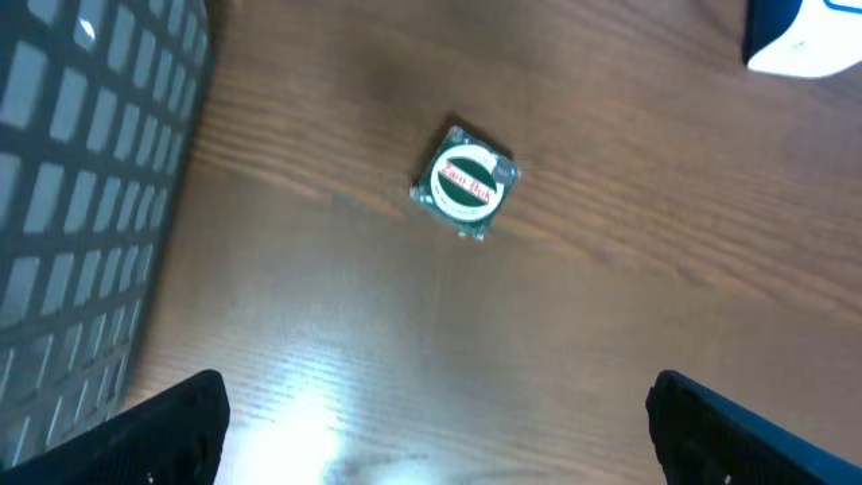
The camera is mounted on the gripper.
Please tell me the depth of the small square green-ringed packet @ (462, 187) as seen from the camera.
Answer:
Roughly 32.6 centimetres.
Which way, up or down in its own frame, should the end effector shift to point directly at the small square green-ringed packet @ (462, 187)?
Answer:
It's down in the gripper's frame.
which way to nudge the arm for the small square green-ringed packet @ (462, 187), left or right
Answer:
Right, I think.
